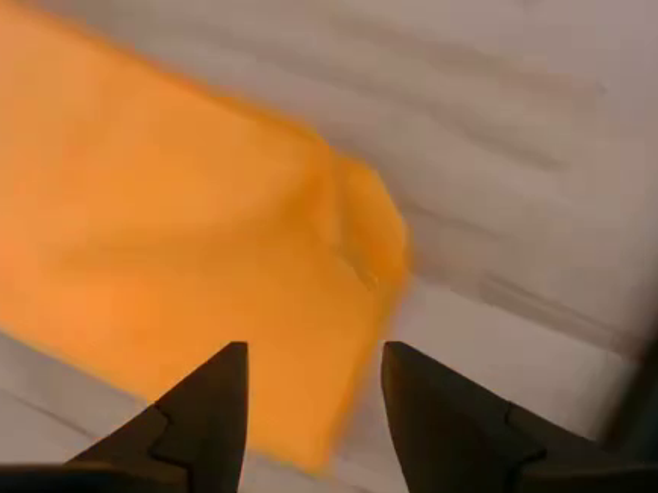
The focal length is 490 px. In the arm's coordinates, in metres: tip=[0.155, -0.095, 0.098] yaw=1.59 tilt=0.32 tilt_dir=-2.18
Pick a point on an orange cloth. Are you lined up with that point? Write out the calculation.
Orange cloth: pixel (137, 220)
Spot straight below the gripper: (369, 277)
Error right in the image ≈ -0.108 m
Error up in the image ≈ 0.023 m
Image right, in the arm's axes = (cos(yaw), sin(yaw)) = (cos(1.59), sin(1.59)) = (-0.019, 1.000)
Image up, in the arm's axes = (-sin(yaw), cos(yaw)) = (-1.000, -0.019)
Move = error right × image right + error up × image up = -0.108 × (-0.019, 1.000) + 0.023 × (-1.000, -0.019) = (-0.021, -0.108) m
New position = tip + move = (0.155, -0.095) + (-0.021, -0.108) = (0.134, -0.203) m
Length of the move = √((-0.021)² + (-0.108)²) = 0.110 m
Lined up (within 0.02 m)? 0.110 ≥ 0.02, so no
